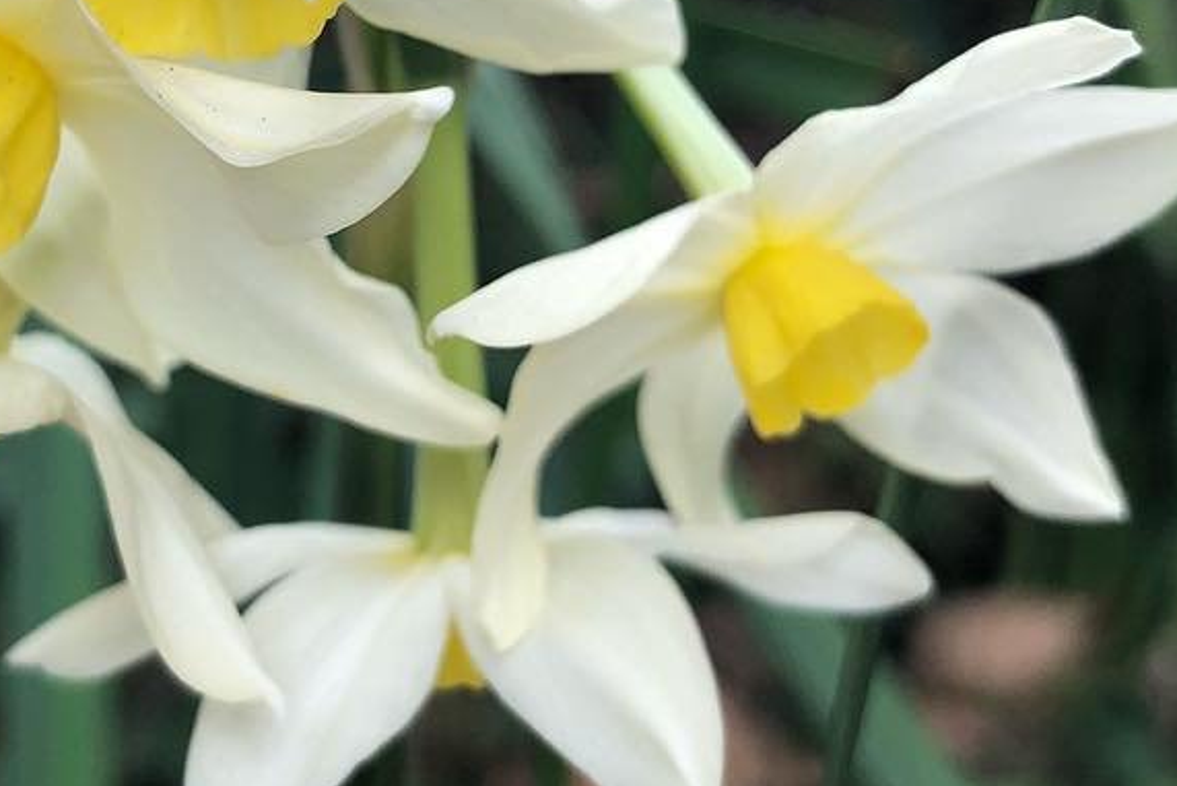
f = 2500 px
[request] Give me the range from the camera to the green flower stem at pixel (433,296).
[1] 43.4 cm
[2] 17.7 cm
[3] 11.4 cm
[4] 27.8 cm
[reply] 3
